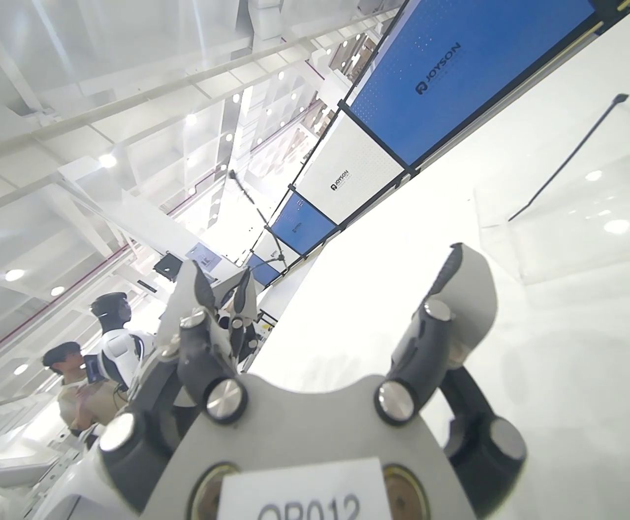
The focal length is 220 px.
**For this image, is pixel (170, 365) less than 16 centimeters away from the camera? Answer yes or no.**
Yes

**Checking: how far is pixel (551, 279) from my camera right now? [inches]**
5.9 inches or so.

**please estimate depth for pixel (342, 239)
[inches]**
27.2 inches.

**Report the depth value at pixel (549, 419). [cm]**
Approximately 10.8 centimeters.

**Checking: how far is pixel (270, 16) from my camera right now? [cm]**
I'd estimate 390.3 centimeters.

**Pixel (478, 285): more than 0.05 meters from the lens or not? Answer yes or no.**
Yes

